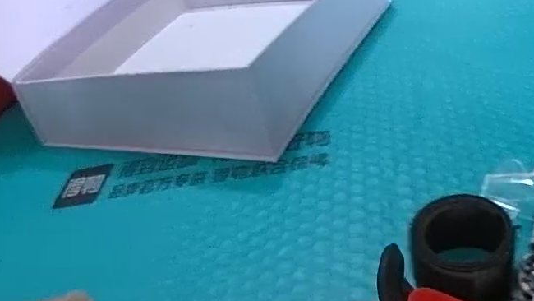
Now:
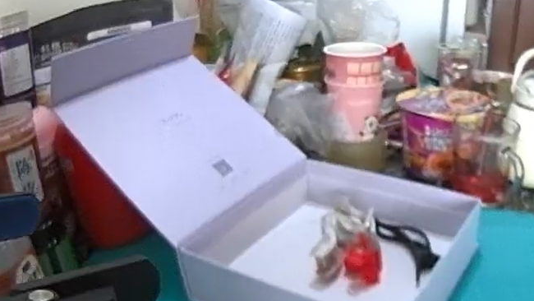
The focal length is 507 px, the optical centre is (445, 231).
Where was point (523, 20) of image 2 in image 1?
out of view
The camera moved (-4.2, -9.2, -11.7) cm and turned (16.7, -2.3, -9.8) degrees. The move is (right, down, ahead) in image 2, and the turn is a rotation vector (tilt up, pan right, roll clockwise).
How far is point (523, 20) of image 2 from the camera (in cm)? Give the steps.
In image 1: out of view, so can't triangulate
Estimated depth: about 377.6 cm
